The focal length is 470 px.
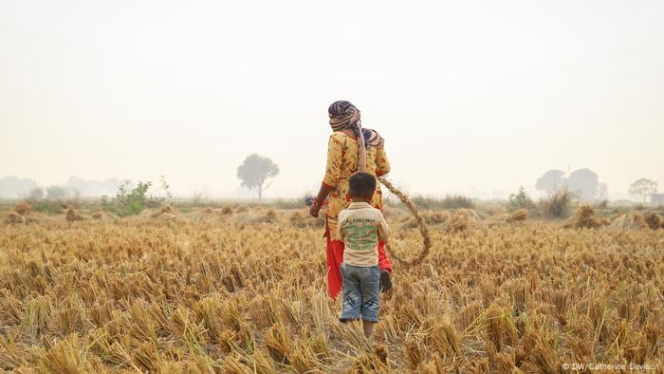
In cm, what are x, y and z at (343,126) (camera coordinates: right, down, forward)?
(10, -51, 397)

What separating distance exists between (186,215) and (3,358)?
43.7ft

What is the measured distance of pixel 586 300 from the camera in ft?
12.2

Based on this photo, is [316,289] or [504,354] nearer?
[504,354]

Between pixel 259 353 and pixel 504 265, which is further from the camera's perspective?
pixel 504 265

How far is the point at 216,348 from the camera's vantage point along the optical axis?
3.31 meters

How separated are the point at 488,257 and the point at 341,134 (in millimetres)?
3159

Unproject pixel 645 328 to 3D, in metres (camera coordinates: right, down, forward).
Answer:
(2.04, 0.92, 3.07)

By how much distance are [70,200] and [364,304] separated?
102 ft

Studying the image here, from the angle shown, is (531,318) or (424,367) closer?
(424,367)

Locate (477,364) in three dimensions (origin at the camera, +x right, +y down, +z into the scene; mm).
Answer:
(778, 945, 2518)

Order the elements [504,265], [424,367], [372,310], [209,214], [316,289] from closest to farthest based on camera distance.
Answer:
[424,367], [372,310], [316,289], [504,265], [209,214]

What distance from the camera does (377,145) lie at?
161 inches

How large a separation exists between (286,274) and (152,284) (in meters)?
1.37

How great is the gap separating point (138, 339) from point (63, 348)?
0.70 m

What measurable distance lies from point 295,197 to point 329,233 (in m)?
23.0

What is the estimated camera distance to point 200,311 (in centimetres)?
364

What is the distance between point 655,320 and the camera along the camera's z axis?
353cm

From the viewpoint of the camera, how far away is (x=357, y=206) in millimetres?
3373

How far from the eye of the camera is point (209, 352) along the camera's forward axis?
10.6ft

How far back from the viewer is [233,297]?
4355 mm

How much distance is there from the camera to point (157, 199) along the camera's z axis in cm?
2356

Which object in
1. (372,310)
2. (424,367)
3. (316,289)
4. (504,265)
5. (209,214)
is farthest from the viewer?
(209,214)
